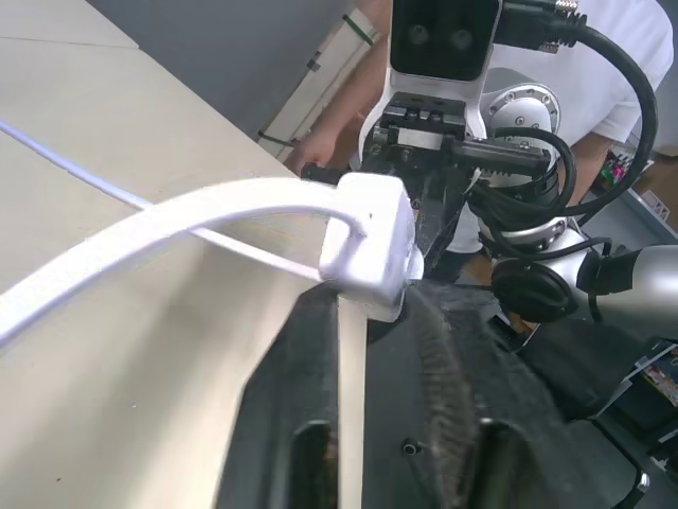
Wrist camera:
Is the spot at (478, 31) less than 11 centimeters away from where the picture was taken? Return a boolean.
Answer:
false
Could you estimate how far the spot at (198, 107) is from the camera?
Answer:
It's 54.1 centimeters away.
Is the separation between the spot at (211, 313) and the camera under 40 centimeters? Return a boolean.
Answer:
true
